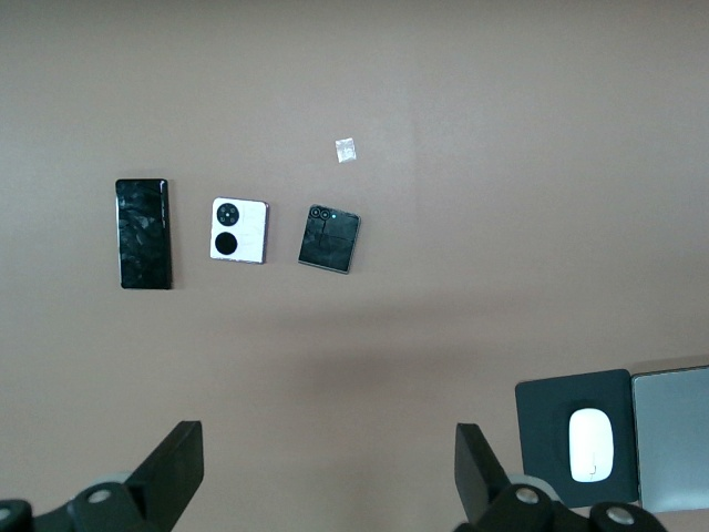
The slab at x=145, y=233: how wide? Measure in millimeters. My estimate is 76 millimeters.
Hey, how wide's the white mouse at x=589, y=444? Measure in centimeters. 6.0 centimeters, roughly.
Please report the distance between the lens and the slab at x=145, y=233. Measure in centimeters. Close to 60.7 centimeters.
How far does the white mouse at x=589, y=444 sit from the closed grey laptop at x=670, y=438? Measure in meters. Around 0.116 meters.
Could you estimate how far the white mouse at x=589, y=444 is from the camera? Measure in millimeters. Looks like 609 millimeters.
